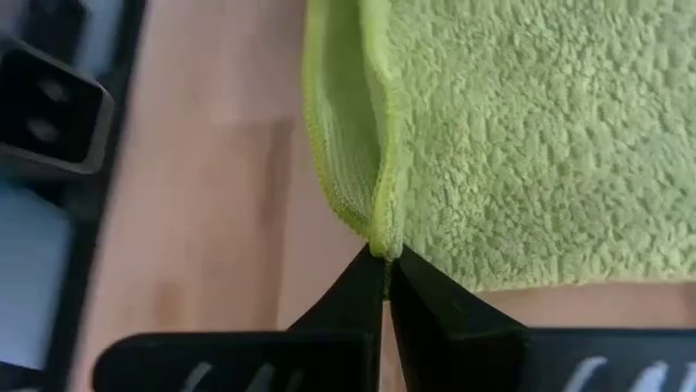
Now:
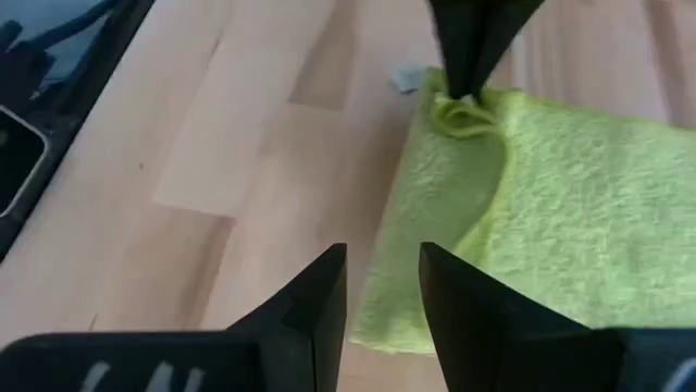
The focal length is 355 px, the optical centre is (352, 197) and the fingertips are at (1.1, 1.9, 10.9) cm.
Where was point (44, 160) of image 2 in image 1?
[104, 106]
